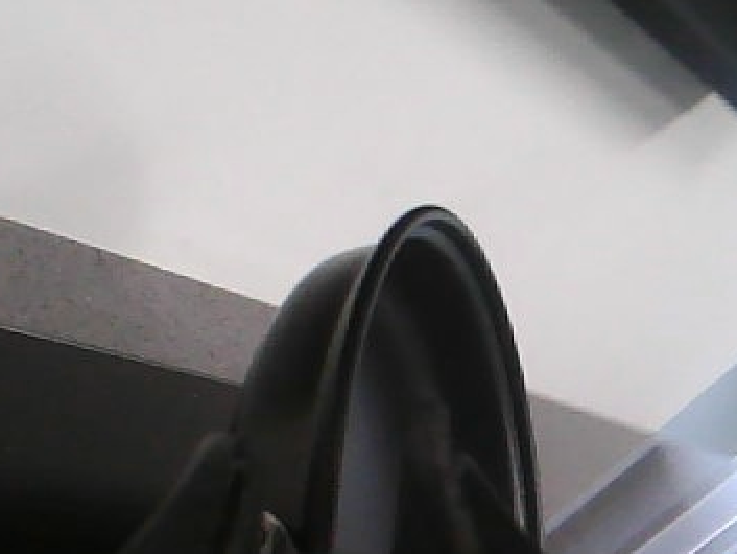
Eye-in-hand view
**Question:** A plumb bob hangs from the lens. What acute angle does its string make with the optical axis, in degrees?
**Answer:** 70 deg

